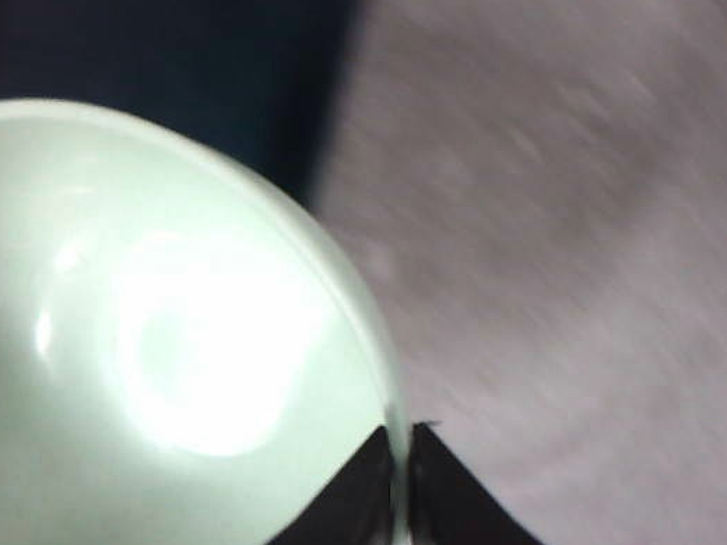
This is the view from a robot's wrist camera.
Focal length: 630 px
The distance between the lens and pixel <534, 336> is 24.2 cm.
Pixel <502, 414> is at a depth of 24.9 cm.
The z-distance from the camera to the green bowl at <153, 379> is 16.7 cm.
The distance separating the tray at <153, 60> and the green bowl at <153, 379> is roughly 14.4 cm.
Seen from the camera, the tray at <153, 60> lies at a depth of 25.6 cm.
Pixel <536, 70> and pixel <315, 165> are 9.0 cm apart.
